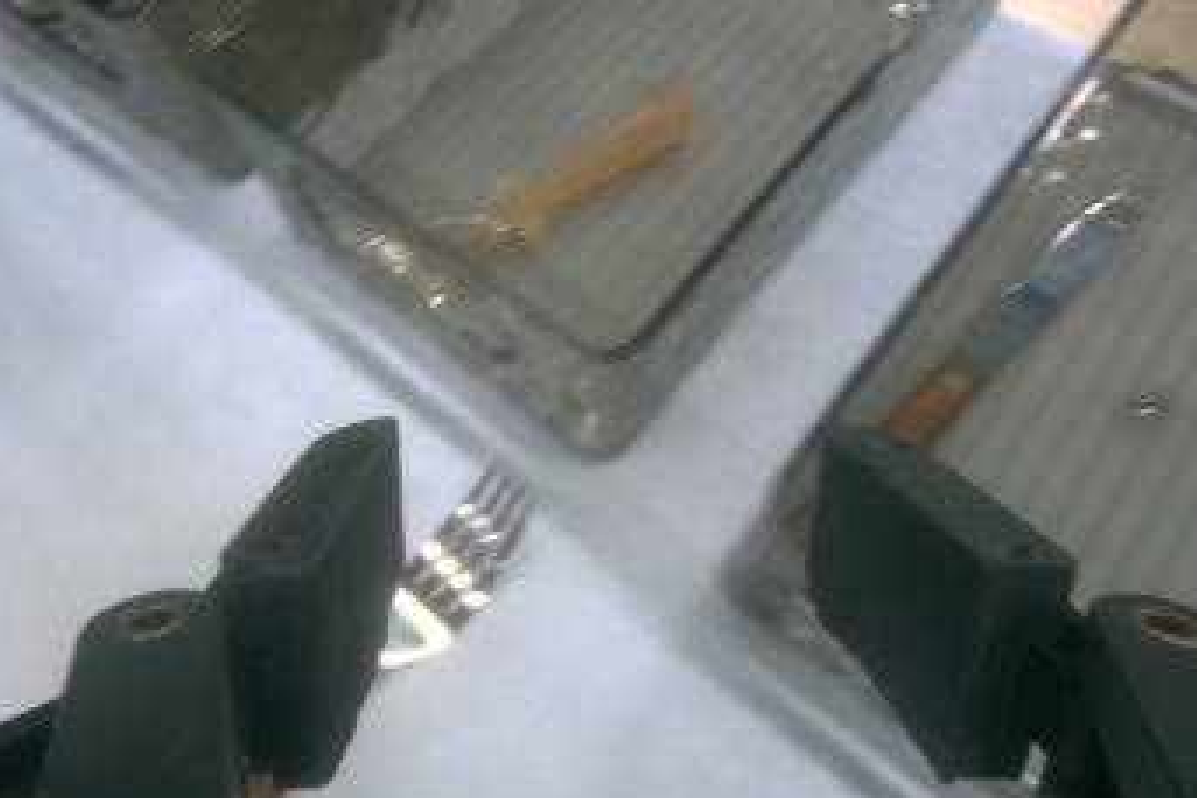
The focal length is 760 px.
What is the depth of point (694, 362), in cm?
24.3
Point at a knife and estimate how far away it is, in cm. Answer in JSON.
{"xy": [1076, 253], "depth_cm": 26.0}
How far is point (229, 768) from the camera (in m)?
0.051
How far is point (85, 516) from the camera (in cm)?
24.1
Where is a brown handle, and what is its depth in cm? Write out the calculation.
Position in the image: (659, 124)
Edges: (504, 223), (696, 95)
Size in the image = sqrt((696 - 504)^2 + (223 - 95)^2) = 231 px
Physical size: about 8.4 cm
Distance = focal length * physical size / size in the image = 760 * 8.4 / 231 = 27.6 cm
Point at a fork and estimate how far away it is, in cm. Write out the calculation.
Position in the image: (453, 568)
Edges: (420, 548), (484, 603)
Size in the image = sqrt((484 - 420)^2 + (603 - 548)^2) = 84 px
Physical size: about 2.6 cm
Distance = focal length * physical size / size in the image = 760 * 2.6 / 84 = 23.5 cm
